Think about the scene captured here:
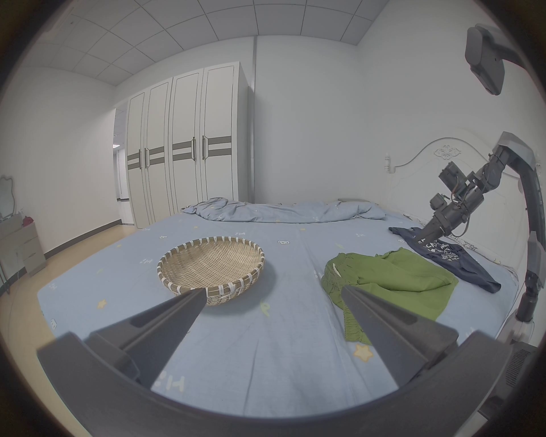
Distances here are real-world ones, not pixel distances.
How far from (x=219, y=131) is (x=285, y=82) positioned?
3.762ft

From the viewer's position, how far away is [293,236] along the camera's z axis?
688 mm

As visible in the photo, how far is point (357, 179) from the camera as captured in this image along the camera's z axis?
1.789 meters

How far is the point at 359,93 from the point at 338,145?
0.858m

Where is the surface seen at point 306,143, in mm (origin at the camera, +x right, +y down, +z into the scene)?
(412, -937, 1698)

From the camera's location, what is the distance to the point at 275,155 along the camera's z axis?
5.773 feet

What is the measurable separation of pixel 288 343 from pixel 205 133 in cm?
161.9

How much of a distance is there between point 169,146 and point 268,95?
1.325 meters

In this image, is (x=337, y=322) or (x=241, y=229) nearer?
(x=337, y=322)

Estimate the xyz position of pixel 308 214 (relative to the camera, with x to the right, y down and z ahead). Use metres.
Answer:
(0.228, -0.028, 0.932)

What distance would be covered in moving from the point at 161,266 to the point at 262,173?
65.84 inches

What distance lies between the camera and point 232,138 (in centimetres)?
125.2

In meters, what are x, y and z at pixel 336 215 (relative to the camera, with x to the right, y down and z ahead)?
(0.418, -0.019, 0.932)

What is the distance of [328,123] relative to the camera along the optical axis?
1.604 metres

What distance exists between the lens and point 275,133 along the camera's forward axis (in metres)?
1.676

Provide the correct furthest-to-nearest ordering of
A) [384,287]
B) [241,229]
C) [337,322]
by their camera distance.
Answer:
[241,229], [384,287], [337,322]

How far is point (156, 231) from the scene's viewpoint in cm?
71.4

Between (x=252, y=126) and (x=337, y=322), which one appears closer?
(x=337, y=322)

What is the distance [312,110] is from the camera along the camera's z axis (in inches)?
61.56

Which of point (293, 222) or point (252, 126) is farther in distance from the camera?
point (252, 126)

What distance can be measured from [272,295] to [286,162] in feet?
5.595

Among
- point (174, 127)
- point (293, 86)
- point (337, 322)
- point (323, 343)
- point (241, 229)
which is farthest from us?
point (293, 86)

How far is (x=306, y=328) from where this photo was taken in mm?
244
